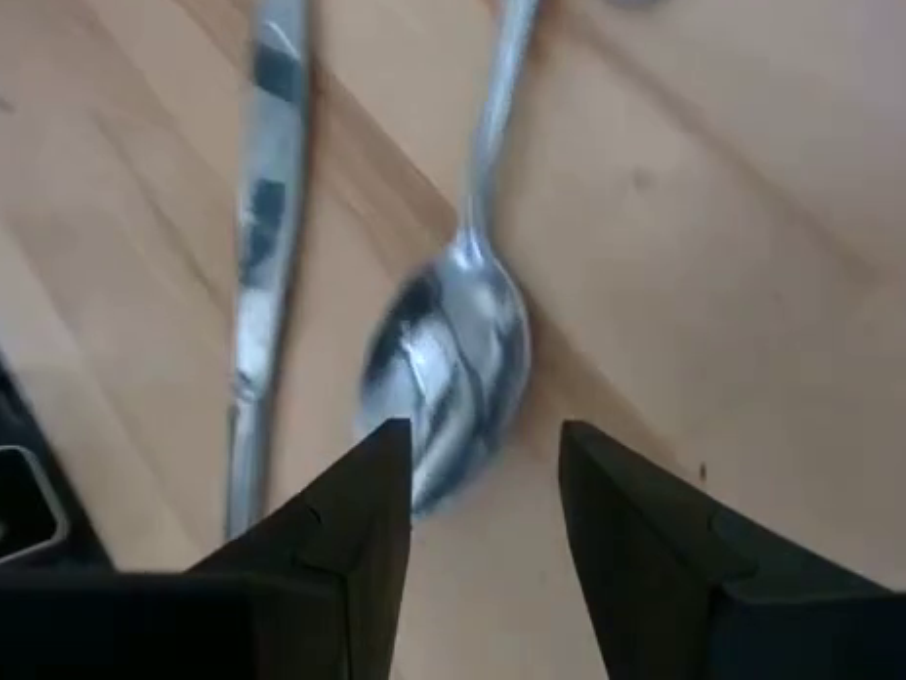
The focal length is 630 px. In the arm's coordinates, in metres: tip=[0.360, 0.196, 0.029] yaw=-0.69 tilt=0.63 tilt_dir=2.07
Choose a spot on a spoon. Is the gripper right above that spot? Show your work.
Spoon: pixel (446, 376)
Spot straight below the gripper: (560, 402)
Offset right in the picture ≈ -0.017 m
Offset up in the picture ≈ 0.007 m
Picture right, in the arm's axes = (cos(yaw), sin(yaw)) = (cos(-0.69), sin(-0.69)) = (0.771, -0.637)
Picture up, in the arm's axes = (-sin(yaw), cos(yaw)) = (0.637, 0.771)
Move = offset right * picture right + offset up * picture up = -0.017 * (0.771, -0.637) + 0.007 * (0.637, 0.771) = (-0.009, 0.016) m
Target = tip + move = (0.360, 0.196) + (-0.009, 0.016) = (0.351, 0.212) m
Length of the move = sqrt((-0.009)^2 + 0.016^2) = 0.018 m
Lined up (within 0.02 m)? 0.018 < 0.02, so yes
